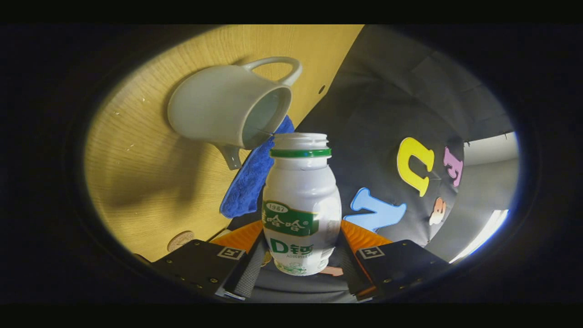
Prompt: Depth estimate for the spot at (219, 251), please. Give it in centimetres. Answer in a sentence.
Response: Relative to the camera, the spot at (219, 251) sits at a depth of 6.5 centimetres.

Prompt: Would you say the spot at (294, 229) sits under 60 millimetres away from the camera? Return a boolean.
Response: False

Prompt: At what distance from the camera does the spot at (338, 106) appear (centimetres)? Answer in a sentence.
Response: In camera coordinates, the spot at (338, 106) has a depth of 53.4 centimetres.

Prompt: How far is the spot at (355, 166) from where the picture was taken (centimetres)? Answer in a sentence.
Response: The spot at (355, 166) is at a depth of 51.6 centimetres.

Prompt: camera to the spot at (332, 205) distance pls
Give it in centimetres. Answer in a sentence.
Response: The spot at (332, 205) has a depth from the camera of 9.0 centimetres.

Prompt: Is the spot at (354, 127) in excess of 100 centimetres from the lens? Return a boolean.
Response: False

